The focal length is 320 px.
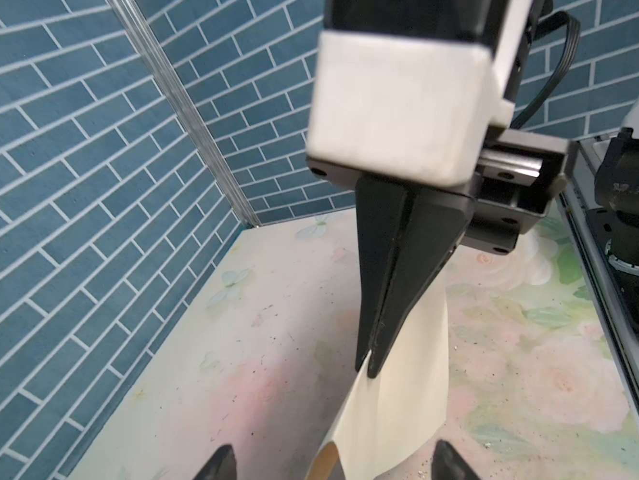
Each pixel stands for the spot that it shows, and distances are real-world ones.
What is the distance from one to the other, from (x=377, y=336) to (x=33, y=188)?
2.057 feet

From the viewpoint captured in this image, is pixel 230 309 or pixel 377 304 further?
pixel 230 309

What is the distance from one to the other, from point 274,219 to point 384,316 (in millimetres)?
827

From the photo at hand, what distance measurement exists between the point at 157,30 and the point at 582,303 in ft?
2.884

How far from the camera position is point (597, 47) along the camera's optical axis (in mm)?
527

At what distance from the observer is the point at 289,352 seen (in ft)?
1.619

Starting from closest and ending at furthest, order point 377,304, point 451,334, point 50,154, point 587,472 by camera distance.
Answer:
point 377,304 → point 587,472 → point 451,334 → point 50,154

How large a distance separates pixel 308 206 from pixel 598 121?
24.40 inches

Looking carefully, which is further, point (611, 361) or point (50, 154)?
point (50, 154)

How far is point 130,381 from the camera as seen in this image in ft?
2.007

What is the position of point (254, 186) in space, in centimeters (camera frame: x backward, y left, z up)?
(-89.2, 17.5, 12.8)

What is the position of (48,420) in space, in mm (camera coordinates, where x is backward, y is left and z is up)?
(-496, 420, -263)

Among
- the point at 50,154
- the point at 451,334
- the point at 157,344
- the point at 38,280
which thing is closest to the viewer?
the point at 451,334

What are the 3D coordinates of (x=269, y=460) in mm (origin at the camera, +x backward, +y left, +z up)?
(-373, 59, -249)

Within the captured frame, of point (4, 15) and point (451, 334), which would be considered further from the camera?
point (4, 15)

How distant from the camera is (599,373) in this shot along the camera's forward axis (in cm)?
30.6

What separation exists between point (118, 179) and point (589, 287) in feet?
2.591

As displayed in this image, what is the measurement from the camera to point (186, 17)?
692mm

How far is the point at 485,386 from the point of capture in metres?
0.340

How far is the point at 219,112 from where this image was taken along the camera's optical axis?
79.2cm

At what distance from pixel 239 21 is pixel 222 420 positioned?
66.7cm

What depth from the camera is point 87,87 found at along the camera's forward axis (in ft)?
2.062

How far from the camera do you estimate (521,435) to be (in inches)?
11.48
